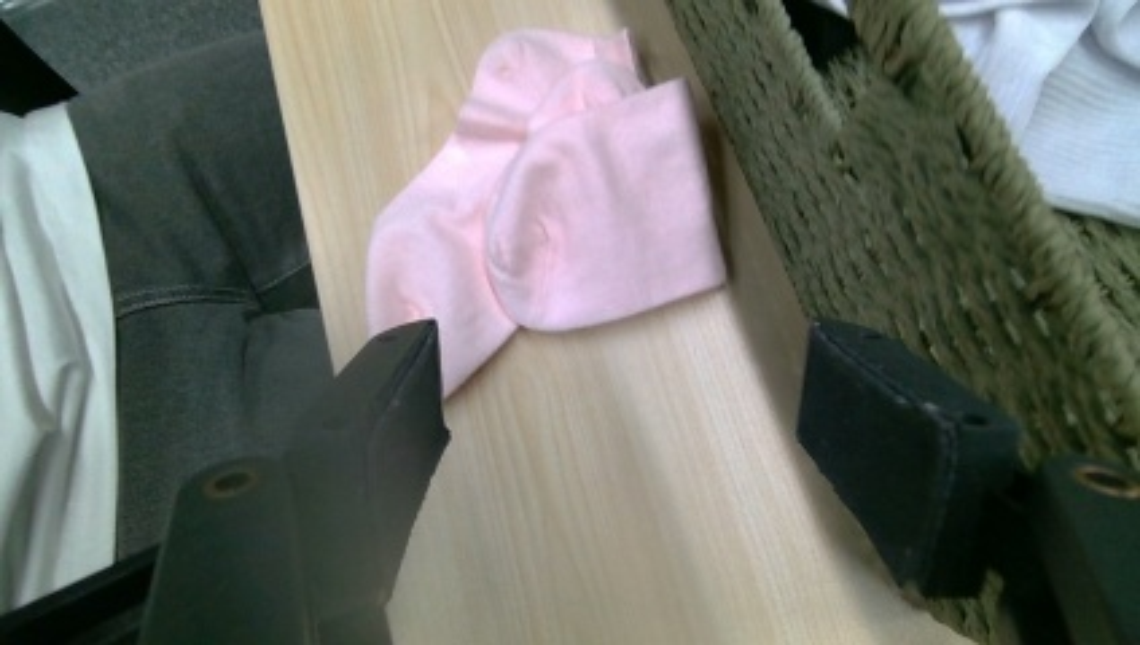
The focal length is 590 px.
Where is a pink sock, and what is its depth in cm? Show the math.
Location: (603, 248)
Opposite edges: (487, 239), (706, 184)
Apparent size = √((706 - 487)² + (239 - 184)²) = 226 px
Physical size ≈ 8.5 cm
Depth = focal length × physical size / apparent size = 590 × 8.5 / 226 = 22.2 cm
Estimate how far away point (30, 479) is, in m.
0.283
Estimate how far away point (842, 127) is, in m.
0.153
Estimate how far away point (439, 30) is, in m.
0.268
